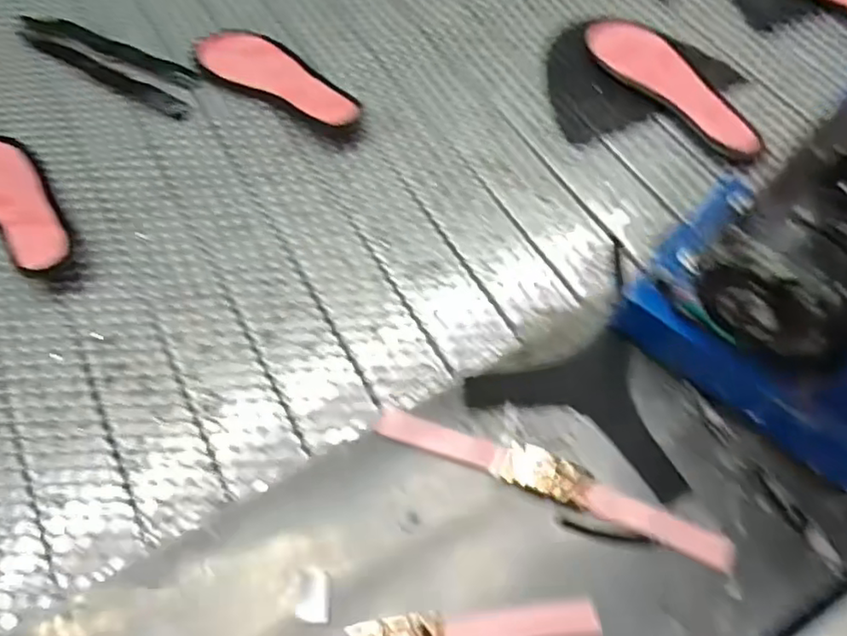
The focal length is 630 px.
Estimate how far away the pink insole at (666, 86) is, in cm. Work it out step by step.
Opposite edges: (590, 22), (764, 149)
Physical size ≈ 22.4 cm
Apparent size = √((764 − 590)² + (149 − 22)²) = 215 px
Depth = focal length × physical size / apparent size = 630 × 22.4 / 215 = 65.6 cm
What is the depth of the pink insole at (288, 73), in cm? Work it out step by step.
Opposite edges: (195, 43), (361, 114)
Physical size ≈ 19.2 cm
Apparent size = √((361 − 195)² + (114 − 43)²) = 181 px
Depth = focal length × physical size / apparent size = 630 × 19.2 / 181 = 66.8 cm
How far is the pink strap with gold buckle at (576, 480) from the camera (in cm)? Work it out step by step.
Opposite edges: (383, 409), (735, 553)
Physical size ≈ 26.9 cm
Apparent size = √((735 − 383)² + (553 − 409)²) = 380 px
Depth = focal length × physical size / apparent size = 630 × 26.9 / 380 = 44.6 cm
